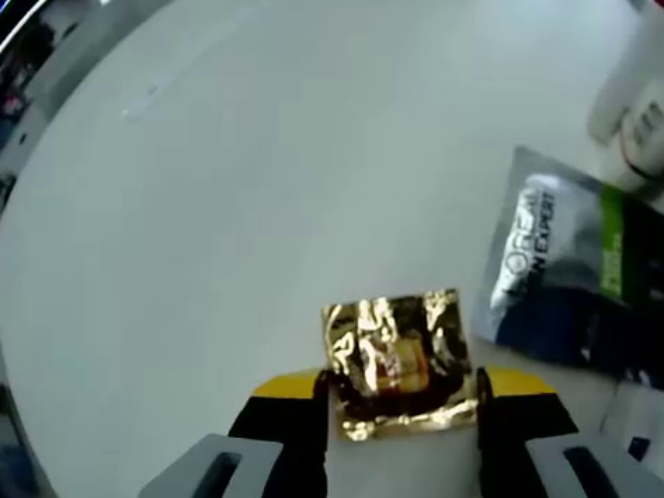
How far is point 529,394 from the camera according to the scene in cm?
6.7

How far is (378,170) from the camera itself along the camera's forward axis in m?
0.161

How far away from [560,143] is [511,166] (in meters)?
0.050

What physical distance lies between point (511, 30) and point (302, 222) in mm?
287

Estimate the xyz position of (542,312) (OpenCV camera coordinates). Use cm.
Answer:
(9.7, 3.1, 11.2)

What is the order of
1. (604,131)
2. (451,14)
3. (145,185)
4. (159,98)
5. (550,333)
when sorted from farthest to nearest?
1. (159,98)
2. (451,14)
3. (145,185)
4. (604,131)
5. (550,333)

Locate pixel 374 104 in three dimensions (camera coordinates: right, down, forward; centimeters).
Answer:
(2.5, -9.7, 18.2)

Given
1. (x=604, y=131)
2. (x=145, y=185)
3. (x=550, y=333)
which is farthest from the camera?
(x=145, y=185)

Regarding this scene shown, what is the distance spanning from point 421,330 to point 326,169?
0.337 ft

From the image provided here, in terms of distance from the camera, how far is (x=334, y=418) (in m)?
0.119

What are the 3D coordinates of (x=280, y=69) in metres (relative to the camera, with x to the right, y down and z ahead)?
(-0.052, -0.152, 0.221)

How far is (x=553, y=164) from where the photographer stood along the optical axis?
0.138 m

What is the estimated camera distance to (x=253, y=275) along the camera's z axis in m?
0.153

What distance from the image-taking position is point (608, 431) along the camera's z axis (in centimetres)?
7.9

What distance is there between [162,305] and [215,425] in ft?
0.251

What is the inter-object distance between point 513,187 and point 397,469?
15.7 cm

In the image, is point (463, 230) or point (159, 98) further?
point (159, 98)

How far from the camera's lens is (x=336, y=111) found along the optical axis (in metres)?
0.185

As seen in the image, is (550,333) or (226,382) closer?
(550,333)

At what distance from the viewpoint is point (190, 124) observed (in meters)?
0.218

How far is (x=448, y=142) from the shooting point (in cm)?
15.9

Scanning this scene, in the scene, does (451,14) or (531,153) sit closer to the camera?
(531,153)

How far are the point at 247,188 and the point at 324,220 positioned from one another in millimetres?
57
